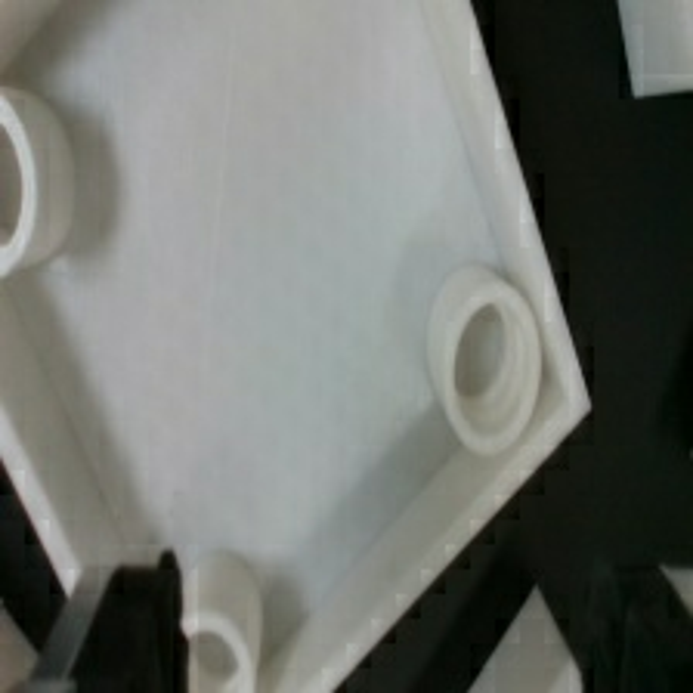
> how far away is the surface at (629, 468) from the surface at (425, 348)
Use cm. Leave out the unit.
9.5
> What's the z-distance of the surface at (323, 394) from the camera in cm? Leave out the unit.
18.4
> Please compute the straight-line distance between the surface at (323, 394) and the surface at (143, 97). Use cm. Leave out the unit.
8.5
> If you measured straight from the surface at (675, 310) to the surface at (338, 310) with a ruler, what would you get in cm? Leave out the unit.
13.7
